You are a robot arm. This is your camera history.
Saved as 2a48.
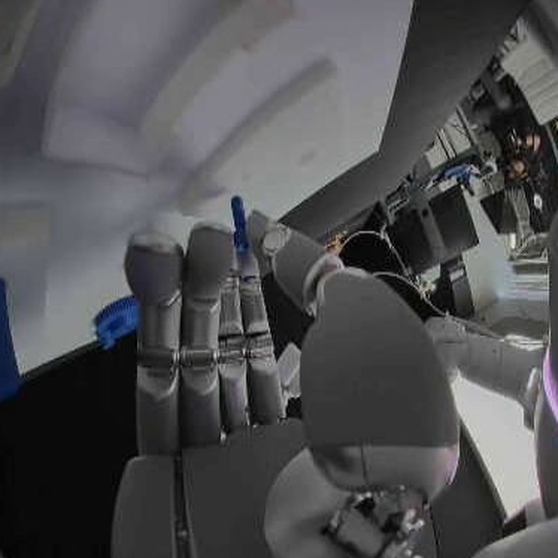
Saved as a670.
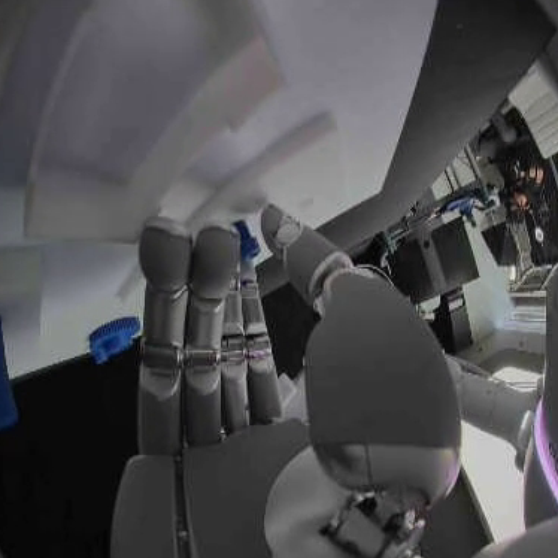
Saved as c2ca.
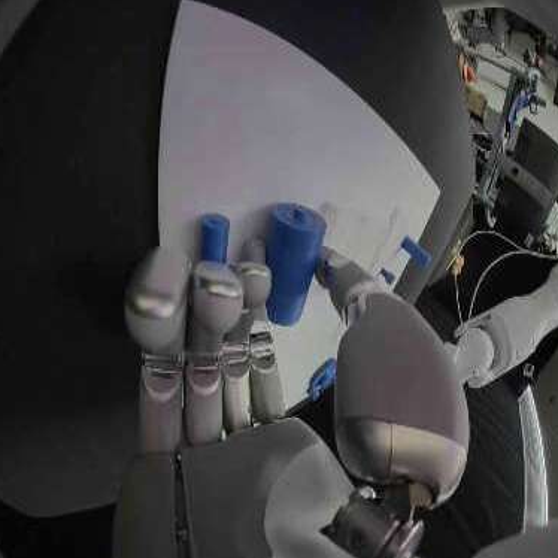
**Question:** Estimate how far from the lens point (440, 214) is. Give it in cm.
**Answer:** Approx. 32.2cm.

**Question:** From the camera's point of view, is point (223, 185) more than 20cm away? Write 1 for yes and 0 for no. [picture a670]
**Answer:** 0

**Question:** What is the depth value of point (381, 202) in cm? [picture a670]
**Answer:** Approx. 26.6cm.

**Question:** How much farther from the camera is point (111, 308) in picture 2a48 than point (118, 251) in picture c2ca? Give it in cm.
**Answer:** 7.8cm.

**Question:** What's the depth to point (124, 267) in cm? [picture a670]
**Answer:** Approx. 10.6cm.

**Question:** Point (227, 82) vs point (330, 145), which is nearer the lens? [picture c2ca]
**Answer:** Point (227, 82).

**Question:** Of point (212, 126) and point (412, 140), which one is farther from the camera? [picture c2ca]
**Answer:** Point (412, 140).

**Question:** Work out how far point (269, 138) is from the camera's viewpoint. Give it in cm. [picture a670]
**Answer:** Approx. 7.9cm.

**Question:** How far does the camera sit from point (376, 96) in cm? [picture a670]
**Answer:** Approx. 7.5cm.

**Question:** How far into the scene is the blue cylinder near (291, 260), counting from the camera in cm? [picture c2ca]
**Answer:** Approx. 10.8cm.

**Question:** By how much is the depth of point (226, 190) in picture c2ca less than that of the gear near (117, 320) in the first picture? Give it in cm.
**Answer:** 7.7cm.

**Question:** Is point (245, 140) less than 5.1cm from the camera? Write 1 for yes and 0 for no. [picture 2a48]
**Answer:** 0

